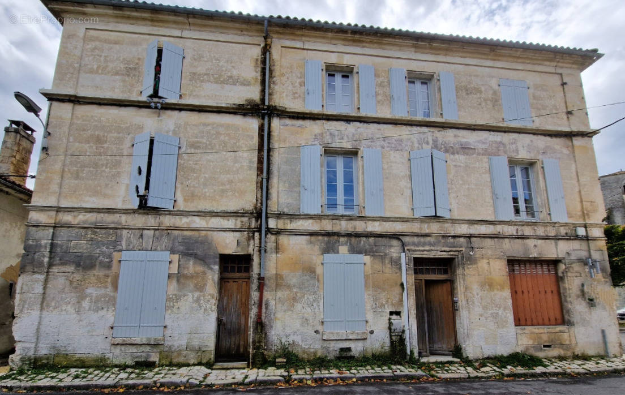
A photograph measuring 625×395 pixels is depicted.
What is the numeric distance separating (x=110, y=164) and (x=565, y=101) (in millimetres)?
11668

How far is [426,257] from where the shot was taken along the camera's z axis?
7871 millimetres

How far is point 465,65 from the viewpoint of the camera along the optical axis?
8.98 metres

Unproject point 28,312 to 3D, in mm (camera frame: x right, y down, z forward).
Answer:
(-5501, 2221, 6492)

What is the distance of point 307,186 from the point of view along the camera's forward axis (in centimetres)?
765

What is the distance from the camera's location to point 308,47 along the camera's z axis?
27.6ft

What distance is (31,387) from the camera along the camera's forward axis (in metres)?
5.55

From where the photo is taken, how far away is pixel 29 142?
903cm

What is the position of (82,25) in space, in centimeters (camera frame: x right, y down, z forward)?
(-533, -400, 778)

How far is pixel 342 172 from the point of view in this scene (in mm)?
8039

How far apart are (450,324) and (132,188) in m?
7.73

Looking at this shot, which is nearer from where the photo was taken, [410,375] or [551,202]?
[410,375]

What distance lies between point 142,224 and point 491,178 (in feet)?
26.9

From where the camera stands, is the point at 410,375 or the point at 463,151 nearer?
the point at 410,375

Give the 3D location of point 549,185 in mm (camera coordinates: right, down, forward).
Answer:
(6010, -309, 8500)

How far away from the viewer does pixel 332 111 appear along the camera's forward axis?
8.07m

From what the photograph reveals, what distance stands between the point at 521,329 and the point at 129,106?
1027 centimetres

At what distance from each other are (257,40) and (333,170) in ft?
12.2

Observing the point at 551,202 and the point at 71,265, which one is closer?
the point at 71,265

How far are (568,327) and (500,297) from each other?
1799mm

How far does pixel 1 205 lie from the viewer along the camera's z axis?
775 cm
